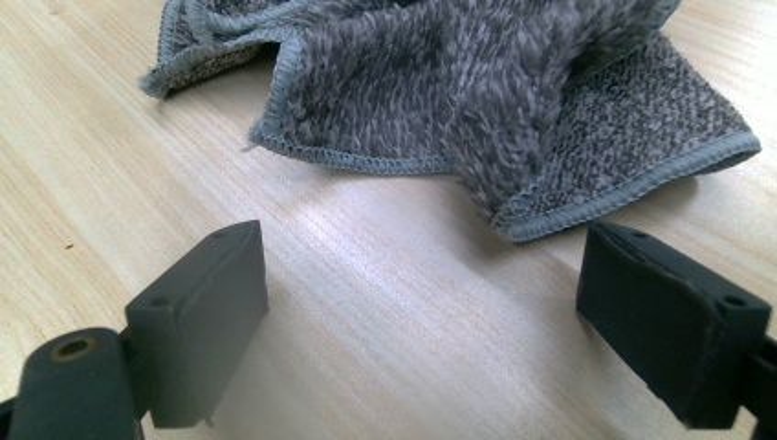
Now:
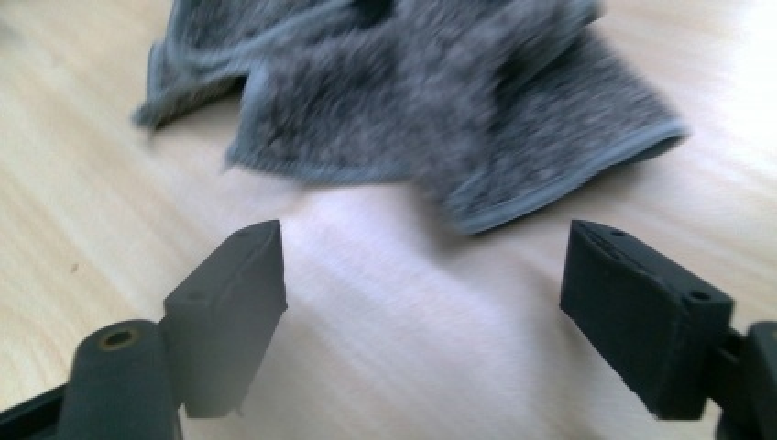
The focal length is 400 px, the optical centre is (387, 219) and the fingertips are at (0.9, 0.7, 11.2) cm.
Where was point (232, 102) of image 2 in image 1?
[251, 74]
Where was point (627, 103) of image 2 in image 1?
[694, 110]
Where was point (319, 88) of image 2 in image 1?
[357, 66]
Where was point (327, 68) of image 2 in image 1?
[367, 44]
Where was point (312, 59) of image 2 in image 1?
[351, 33]
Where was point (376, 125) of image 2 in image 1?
[412, 113]
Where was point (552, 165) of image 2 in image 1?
[609, 172]
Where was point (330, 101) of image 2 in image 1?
[366, 82]
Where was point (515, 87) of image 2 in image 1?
[576, 82]
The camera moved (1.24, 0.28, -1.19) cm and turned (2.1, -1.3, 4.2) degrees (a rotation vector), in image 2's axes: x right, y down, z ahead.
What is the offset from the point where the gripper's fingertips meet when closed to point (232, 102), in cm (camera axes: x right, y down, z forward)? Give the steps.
Match in image 1: (251, 74)
Lens distortion: small
With the camera's turn undone = (251, 74) rotated by (-2.1, 1.3, -4.2) degrees = (253, 101)
Parallax in x = 253 - 232 = 21 px
Pixels from centre = 253 - 387 = -134 px
Depth = (focal length * move right - pixels from centre * move ahead) / parallax = (400 * 1.24 - (-134) * (-1.19)) / 21 = (496 - 159.46) / 21 = 336.54 / 21 = 16.0 cm
Right of the camera = (x - centre x) * depth / focal length = (232 - 387) * 16.0 / 400 = -6.2 cm
Down from the camera = (y - centre y) * depth / focal length = (102 - 219) * 16.0 / 400 = -4.7 cm
From the fingertips = (right, down, depth) - fingertips = (-6.2, -4.7, 16.0) - (0.9, 0.7, 11.2) = (-7.1, -5.4, 4.8) cm
Between the fingers? no
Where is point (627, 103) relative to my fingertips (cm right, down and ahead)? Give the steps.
Match in image 1: (694, 110)
Lens distortion: small
With the camera's turn undone = (694, 110) rotated by (-2.1, 1.3, -4.2) degrees = (697, 101)
Parallax in x = 697 - 627 = 70 px
Pixels from centre = 697 - 387 = 310 px
Depth = (focal length * move right - pixels from centre * move ahead) / parallax = (400 * 1.24 - 310 * (-1.19)) / 70 = (496 - (-368.9)) / 70 = 864.9 / 70 = 12.4 cm
Right of the camera = (x - centre x) * depth / focal length = (627 - 387) * 12.4 / 400 = 7.4 cm
Down from the camera = (y - centre y) * depth / focal length = (103 - 219) * 12.4 / 400 = -3.6 cm
From the fingertips = (right, down, depth) - fingertips = (7.4, -3.6, 12.4) - (0.9, 0.7, 11.2) = (6.5, -4.3, 1.2) cm
Between the fingers? no
